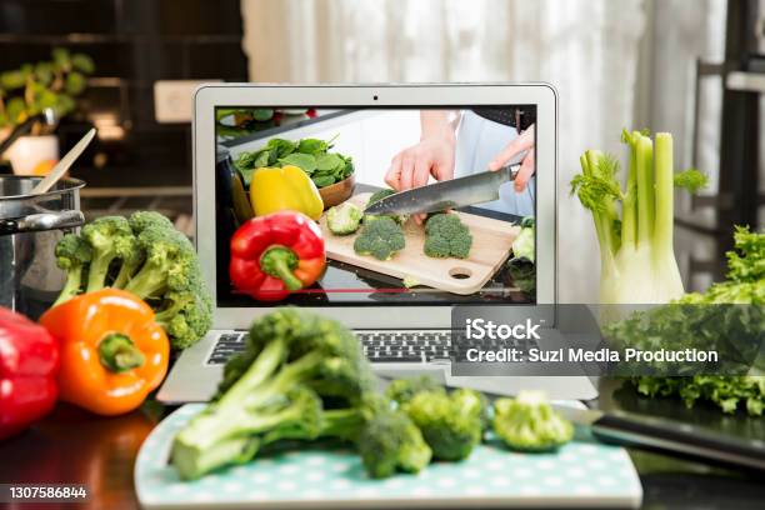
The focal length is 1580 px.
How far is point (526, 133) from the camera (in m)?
1.408
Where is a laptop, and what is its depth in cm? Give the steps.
Pixel: (364, 283)
Opposite edges: (195, 200), (555, 245)
Size in the image = √((555 − 195)² + (245 − 200)²) = 363 px
Actual size ≈ 32.5 cm
Depth = focal length × actual size / size in the image = 1580 × 32.5 / 363 = 141.5 cm
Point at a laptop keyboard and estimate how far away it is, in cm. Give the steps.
Pixel: (385, 345)
Opposite edges: (213, 350), (533, 345)
Size in the image = √((533 − 213)² + (350 − 345)²) = 320 px
Actual size ≈ 27.6 cm
Depth = focal length × actual size / size in the image = 1580 × 27.6 / 320 = 136.3 cm
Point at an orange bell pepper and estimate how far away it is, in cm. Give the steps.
Pixel: (108, 350)
Opposite edges: (83, 294), (133, 409)
Size in the image = √((133 − 83)² + (409 − 294)²) = 125 px
Actual size ≈ 9.7 cm
Depth = focal length × actual size / size in the image = 1580 × 9.7 / 125 = 122.6 cm
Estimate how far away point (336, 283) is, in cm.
141.1
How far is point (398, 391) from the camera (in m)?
1.142
